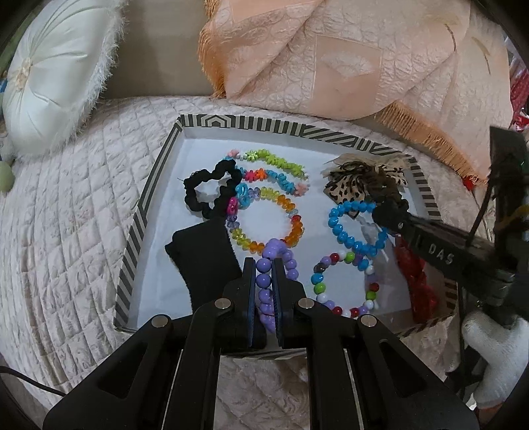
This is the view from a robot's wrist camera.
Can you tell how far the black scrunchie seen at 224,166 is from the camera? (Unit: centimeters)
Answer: 19.2 cm
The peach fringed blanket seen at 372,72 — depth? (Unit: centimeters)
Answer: 22.5 cm
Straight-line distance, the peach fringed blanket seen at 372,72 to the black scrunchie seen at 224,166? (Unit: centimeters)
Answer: 27.6 cm
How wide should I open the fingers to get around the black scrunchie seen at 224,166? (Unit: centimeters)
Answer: 6.1 cm
